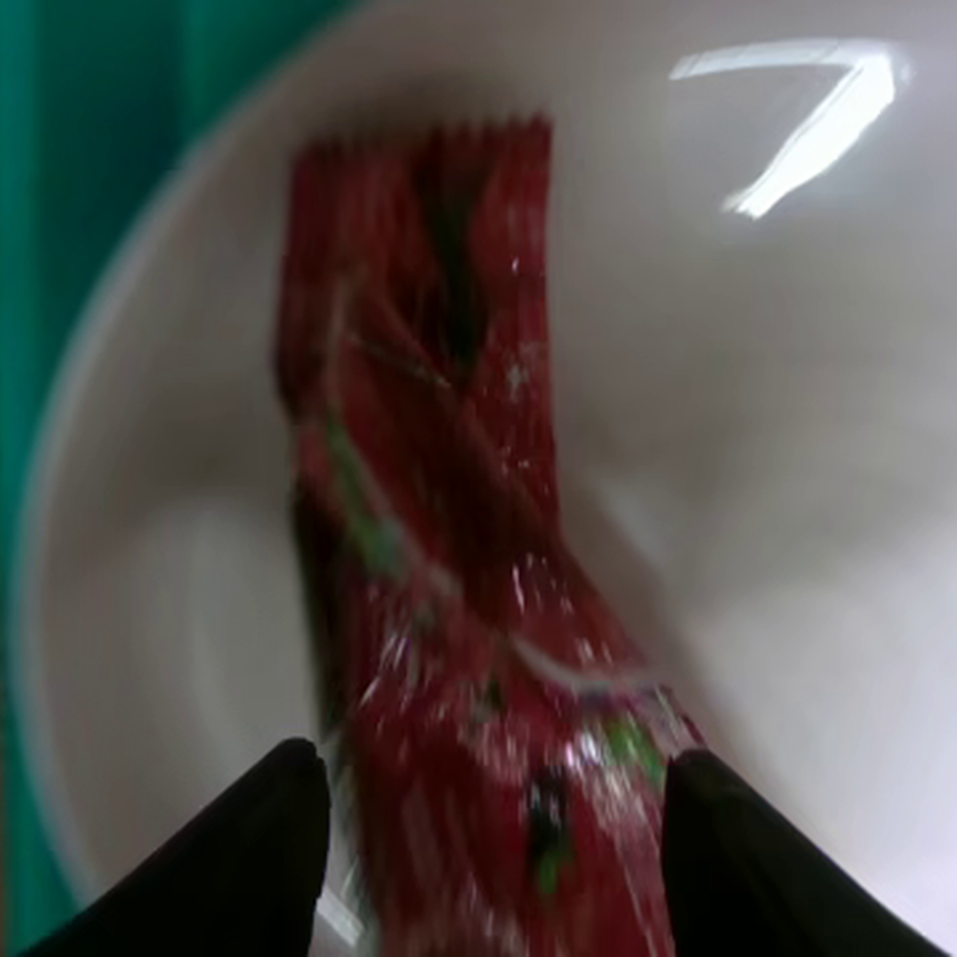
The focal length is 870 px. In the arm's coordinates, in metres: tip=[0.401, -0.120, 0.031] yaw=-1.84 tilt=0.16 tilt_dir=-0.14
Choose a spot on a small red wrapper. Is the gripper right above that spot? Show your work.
Small red wrapper: at (511, 727)
Spot straight below the gripper: (493, 735)
Error right in the picture ~ 0.002 m
Error up in the picture ~ 0.001 m
Picture right, in the arm's axes = (cos(yaw), sin(yaw)) = (cos(-1.84), sin(-1.84)) = (-0.266, -0.964)
Picture up, in the arm's axes = (-sin(yaw), cos(yaw)) = (0.964, -0.266)
Move = error right * picture right + error up * picture up = 0.002 * (-0.266, -0.964) + 0.001 * (0.964, -0.266) = (0.000, -0.002) m
New position = tip + move = (0.401, -0.120) + (0.000, -0.002) = (0.401, -0.122) m
Distance to move = sqrt(0.000**2 + (-0.002)**2) = 0.002 m
Lined up (within 0.02 m)? 0.002 < 0.02, so yes
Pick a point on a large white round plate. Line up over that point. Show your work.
Large white round plate: at (950, 288)
Spot straight below the gripper: (493, 735)
Error right in the picture ~ 0.054 m
Error up in the picture ~ 0.053 m
Picture right, in the arm's axes = (cos(yaw), sin(yaw)) = (cos(-1.84), sin(-1.84)) = (-0.266, -0.964)
Picture up, in the arm's axes = (-sin(yaw), cos(yaw)) = (0.964, -0.266)
Move = error right * picture right + error up * picture up = 0.054 * (-0.266, -0.964) + 0.053 * (0.964, -0.266) = (0.037, -0.066) m
New position = tip + move = (0.401, -0.120) + (0.037, -0.066) = (0.438, -0.186) m
Distance to move = sqrt(0.037**2 + (-0.066)**2) = 0.076 m
Lined up before the move (within 0.02 m)? 0.076 >= 0.02, so no
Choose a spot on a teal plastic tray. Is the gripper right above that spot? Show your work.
Teal plastic tray: at (110, 78)
Spot straight below the gripper: (493, 735)
Error right in the picture ~ -0.046 m
Error up in the picture ~ 0.076 m
Picture right, in the arm's axes = (cos(yaw), sin(yaw)) = (cos(-1.84), sin(-1.84)) = (-0.266, -0.964)
Picture up, in the arm's axes = (-sin(yaw), cos(yaw)) = (0.964, -0.266)
Move = error right * picture right + error up * picture up = -0.046 * (-0.266, -0.964) + 0.076 * (0.964, -0.266) = (0.085, 0.024) m
New position = tip + move = (0.401, -0.120) + (0.085, 0.024) = (0.486, -0.096) m
Distance to move = sqrt(0.085**2 + 0.024**2) = 0.088 m
Lined up (within 0.02 m)? 0.088 >= 0.02, so no
